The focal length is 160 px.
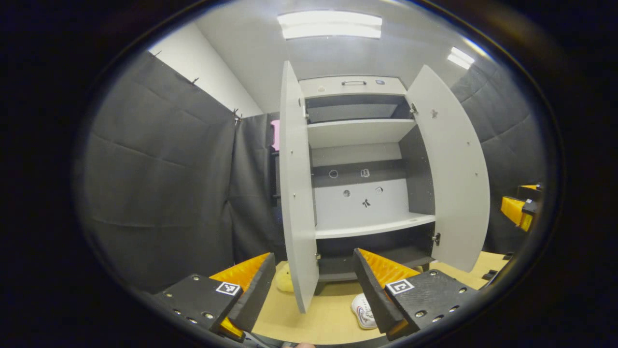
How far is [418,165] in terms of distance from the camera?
55.9cm

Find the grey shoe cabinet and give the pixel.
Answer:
(360, 130)

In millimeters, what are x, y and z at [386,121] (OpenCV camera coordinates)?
(320, -257, 542)

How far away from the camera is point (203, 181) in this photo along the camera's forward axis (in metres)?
0.85

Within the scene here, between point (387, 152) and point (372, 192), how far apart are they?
254 mm

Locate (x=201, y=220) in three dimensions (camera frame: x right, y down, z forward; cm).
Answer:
(-66.3, 30.9, 75.3)

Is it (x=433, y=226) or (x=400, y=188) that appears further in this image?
(x=400, y=188)

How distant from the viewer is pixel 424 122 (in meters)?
0.45

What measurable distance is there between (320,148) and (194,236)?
94.5 centimetres

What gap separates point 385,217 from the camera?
0.67 m

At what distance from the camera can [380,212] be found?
68.3 centimetres

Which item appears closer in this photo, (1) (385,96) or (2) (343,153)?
(1) (385,96)

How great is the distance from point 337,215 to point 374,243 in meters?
0.25

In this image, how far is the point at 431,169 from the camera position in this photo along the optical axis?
456 mm

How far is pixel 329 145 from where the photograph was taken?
80.6 cm

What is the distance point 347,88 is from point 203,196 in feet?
3.50

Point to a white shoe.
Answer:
(362, 310)

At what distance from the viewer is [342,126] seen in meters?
0.60

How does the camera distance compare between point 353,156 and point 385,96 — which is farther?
point 353,156
